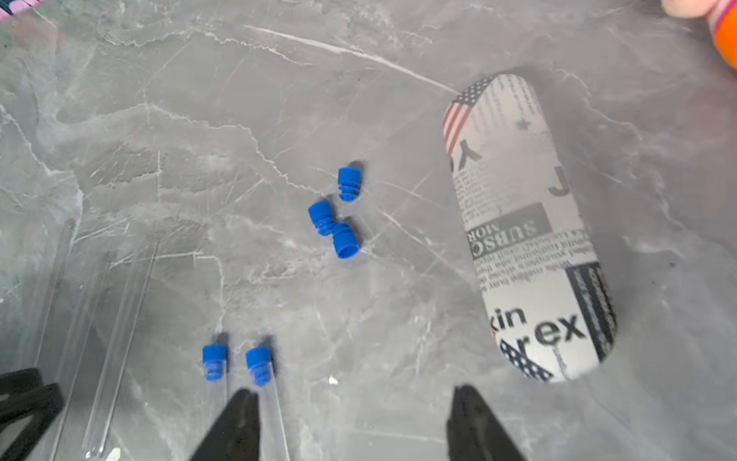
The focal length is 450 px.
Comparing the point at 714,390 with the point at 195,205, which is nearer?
the point at 714,390

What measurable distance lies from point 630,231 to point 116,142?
17.36 inches

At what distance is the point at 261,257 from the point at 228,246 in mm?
34

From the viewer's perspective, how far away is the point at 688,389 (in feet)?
0.750

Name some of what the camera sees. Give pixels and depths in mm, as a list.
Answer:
- blue stopper [215,362]: 308 mm
- newsprint-patterned case [531,224]: 232 mm
- capped tube [282,458]: 289 mm

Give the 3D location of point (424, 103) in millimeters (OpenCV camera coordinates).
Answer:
(40, -87, 316)

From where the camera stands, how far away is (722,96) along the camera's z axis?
251 millimetres

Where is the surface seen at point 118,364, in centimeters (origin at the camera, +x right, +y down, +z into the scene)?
(-19.4, 9.4, 35.2)

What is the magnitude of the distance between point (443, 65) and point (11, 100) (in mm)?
562

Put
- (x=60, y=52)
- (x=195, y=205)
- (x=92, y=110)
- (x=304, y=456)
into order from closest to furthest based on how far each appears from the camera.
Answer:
1. (x=304, y=456)
2. (x=195, y=205)
3. (x=92, y=110)
4. (x=60, y=52)

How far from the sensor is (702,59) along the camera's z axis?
0.851 feet

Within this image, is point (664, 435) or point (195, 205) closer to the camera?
point (664, 435)

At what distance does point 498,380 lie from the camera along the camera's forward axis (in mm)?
257

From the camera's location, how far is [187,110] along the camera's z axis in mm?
404

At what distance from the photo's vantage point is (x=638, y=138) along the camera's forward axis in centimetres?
26.1

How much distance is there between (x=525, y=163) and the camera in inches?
9.46

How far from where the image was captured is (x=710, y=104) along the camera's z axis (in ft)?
0.827

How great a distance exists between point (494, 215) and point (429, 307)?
0.069m
